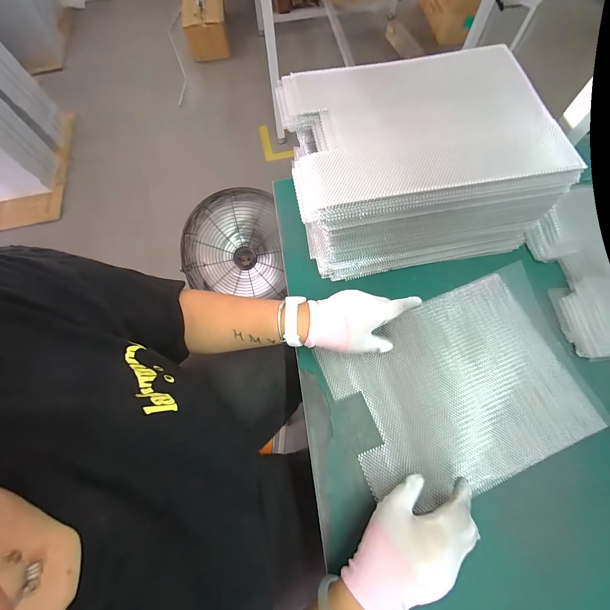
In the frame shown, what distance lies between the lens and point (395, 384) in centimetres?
43.3

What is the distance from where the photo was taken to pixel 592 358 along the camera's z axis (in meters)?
0.422

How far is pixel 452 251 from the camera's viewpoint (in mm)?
486

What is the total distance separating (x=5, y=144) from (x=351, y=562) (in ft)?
6.596

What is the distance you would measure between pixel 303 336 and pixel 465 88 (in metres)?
0.444

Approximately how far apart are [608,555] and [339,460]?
1.177 feet

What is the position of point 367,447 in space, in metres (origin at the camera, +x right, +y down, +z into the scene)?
(0.086, 0.195, 0.402)

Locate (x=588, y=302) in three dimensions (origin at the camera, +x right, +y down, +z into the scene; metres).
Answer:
(0.413, -0.004, 0.429)

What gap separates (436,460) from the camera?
0.383 meters

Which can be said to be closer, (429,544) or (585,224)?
(429,544)

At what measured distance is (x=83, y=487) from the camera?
7.43 inches

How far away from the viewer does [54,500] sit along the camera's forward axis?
0.177m

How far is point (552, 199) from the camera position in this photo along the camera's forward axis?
41.0cm

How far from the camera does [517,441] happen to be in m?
0.390

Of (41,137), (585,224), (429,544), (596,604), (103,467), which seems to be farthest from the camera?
(41,137)

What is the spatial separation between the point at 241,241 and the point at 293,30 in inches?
74.86

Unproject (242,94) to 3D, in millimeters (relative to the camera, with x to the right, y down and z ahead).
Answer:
(-384, -1301, 1819)

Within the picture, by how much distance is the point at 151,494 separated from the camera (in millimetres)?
217

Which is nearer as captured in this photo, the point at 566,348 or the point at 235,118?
the point at 566,348

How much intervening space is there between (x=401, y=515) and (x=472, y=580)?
0.607 feet

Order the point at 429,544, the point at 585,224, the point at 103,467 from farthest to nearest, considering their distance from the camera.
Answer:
the point at 585,224
the point at 429,544
the point at 103,467

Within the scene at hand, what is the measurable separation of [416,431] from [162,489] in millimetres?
321

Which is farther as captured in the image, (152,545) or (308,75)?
(308,75)
